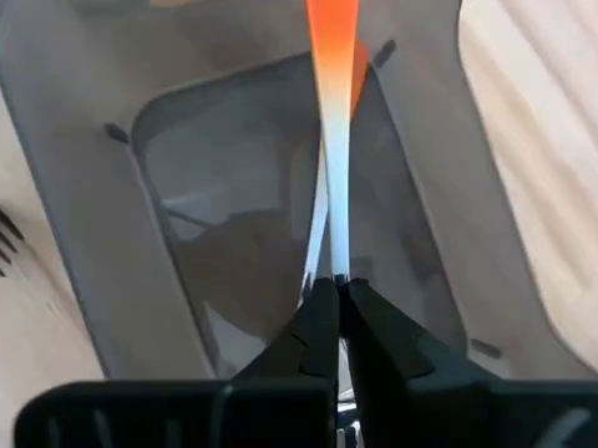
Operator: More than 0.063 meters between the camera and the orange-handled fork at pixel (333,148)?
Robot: yes
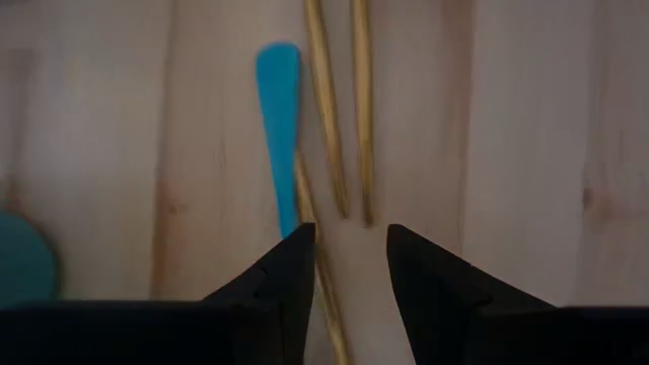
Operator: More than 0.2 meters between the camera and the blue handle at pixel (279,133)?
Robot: no
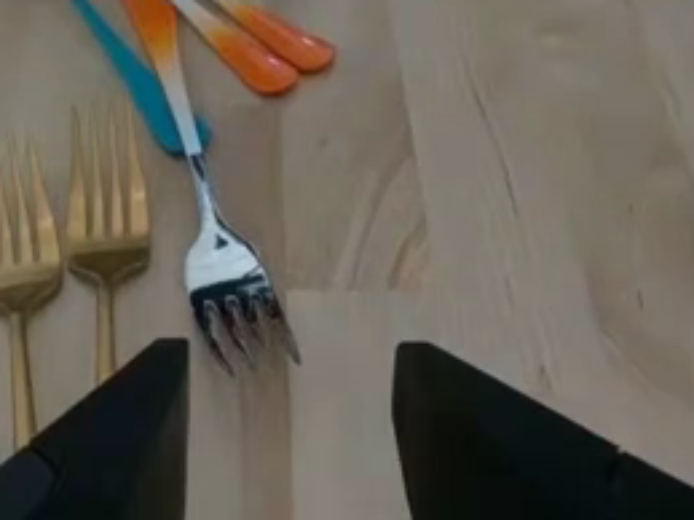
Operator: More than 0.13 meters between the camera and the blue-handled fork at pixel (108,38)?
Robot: yes
